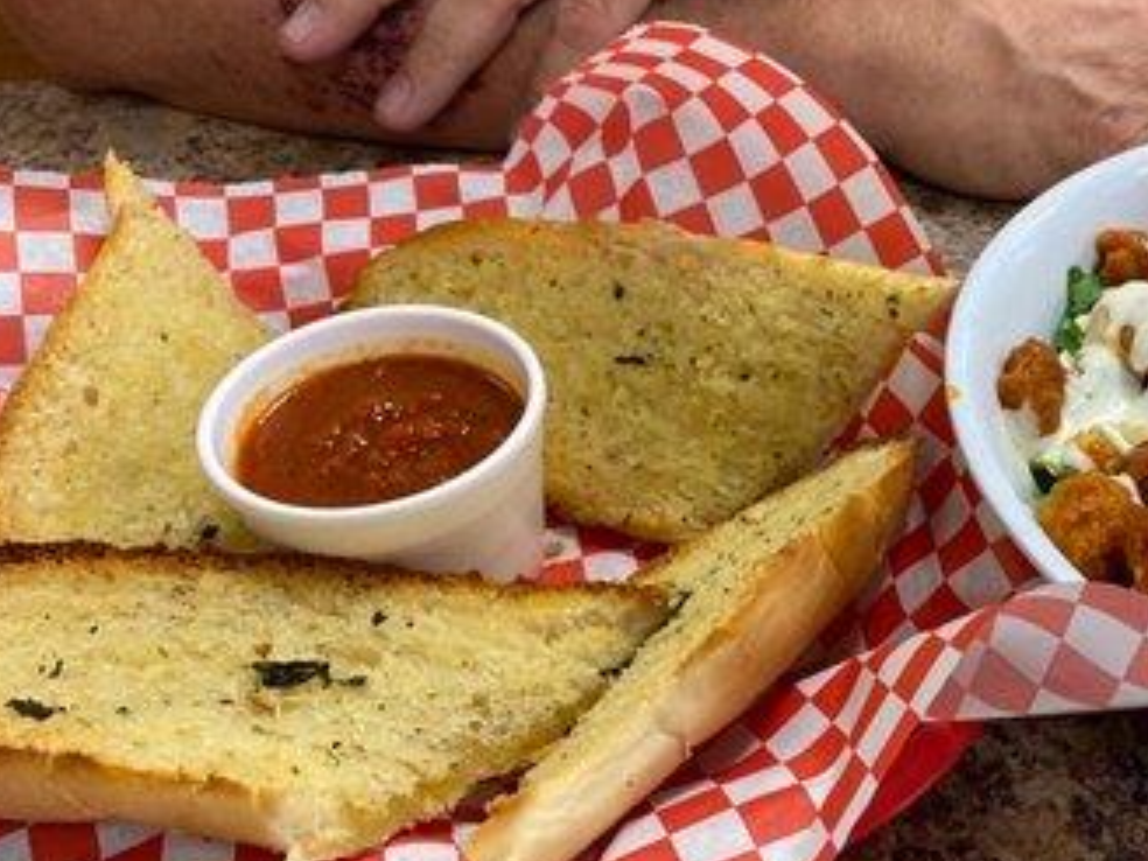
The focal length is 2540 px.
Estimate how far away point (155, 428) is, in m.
0.531
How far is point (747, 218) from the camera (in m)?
0.574
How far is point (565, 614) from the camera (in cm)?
48.7
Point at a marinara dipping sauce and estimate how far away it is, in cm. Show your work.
Pixel: (376, 428)
Edge pixels: (236, 463), (519, 397)
Size in pixels = √((519 - 236)² + (463 - 397)²) = 291 px
Real size ≈ 5.8 cm
Distance from the camera = focal length × real size / size in pixels = 2540 × 5.8 / 291 = 50.6 cm
